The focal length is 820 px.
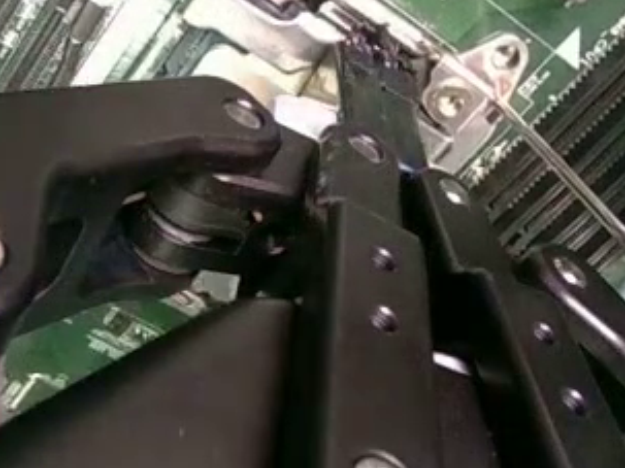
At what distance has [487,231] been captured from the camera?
12.2 centimetres

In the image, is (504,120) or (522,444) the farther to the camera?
(504,120)

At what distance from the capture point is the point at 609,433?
8.7cm

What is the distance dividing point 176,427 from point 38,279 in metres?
0.018

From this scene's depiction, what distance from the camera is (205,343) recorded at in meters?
0.080

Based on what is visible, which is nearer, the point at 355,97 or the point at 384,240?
the point at 384,240

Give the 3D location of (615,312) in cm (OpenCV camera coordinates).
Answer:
(4.3, 1.1, 11.8)

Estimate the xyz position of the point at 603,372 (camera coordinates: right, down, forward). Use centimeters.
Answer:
(3.9, 1.8, 11.2)

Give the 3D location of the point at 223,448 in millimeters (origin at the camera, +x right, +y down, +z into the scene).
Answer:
(-7, 18, 71)

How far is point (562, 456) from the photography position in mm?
79

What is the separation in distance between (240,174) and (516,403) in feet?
0.154

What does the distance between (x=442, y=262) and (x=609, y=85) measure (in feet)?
0.234

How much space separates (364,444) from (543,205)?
11.9 cm

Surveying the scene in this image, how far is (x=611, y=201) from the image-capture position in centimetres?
17.8

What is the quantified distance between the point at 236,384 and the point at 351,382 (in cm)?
1.1

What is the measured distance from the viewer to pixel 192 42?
15.1 cm

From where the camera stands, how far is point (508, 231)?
180 millimetres

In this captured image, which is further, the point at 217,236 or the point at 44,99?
the point at 217,236

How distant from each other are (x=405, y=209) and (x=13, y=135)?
62mm

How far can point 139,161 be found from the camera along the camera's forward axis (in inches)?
3.77

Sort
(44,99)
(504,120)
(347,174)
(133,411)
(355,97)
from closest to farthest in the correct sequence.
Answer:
(133,411) < (44,99) < (347,174) < (355,97) < (504,120)

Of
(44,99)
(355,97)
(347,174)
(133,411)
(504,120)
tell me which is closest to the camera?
(133,411)

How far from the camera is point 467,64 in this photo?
0.158 meters
